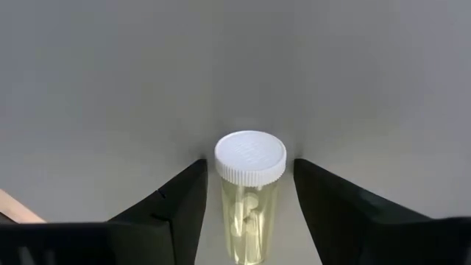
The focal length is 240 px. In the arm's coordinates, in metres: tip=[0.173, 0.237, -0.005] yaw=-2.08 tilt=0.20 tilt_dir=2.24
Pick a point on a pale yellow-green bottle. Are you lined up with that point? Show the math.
Pale yellow-green bottle: pixel (249, 150)
Going straight down, the gripper lands at: (256, 172)
Error right in the picture ≈ -0.005 m
Error up in the picture ≈ 0.020 m
Picture right, in the arm's axes = (cos(yaw), sin(yaw)) = (cos(-2.08), sin(-2.08)) = (-0.487, -0.873)
Picture up, in the arm's axes = (-sin(yaw), cos(yaw)) = (0.873, -0.487)
Move = error right × picture right + error up × picture up = -0.005 × (-0.487, -0.873) + 0.020 × (0.873, -0.487) = (0.020, -0.005) m
Goal = tip + move = (0.173, 0.237) + (0.020, -0.005) = (0.193, 0.232) m
Length of the move = √(0.020² + (-0.005)²) = 0.021 m
Lined up (within 0.02 m)? 0.021 ≥ 0.02, so no
